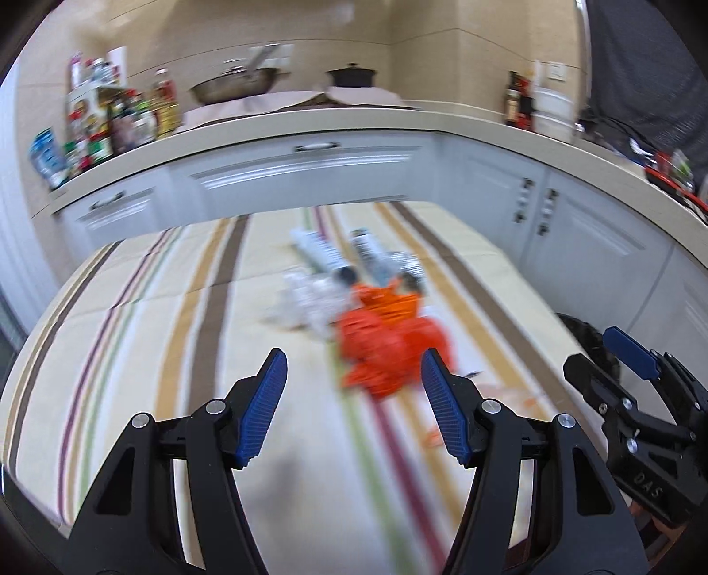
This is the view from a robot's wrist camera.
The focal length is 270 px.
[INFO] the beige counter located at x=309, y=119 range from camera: 0.581 m
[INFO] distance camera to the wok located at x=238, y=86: 0.599 m
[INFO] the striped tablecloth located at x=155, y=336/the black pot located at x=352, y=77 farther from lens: the black pot
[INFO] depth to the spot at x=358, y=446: 0.159 m
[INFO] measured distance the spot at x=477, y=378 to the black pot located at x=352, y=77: 0.998 m
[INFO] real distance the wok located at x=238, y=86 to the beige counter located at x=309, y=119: 0.298 m
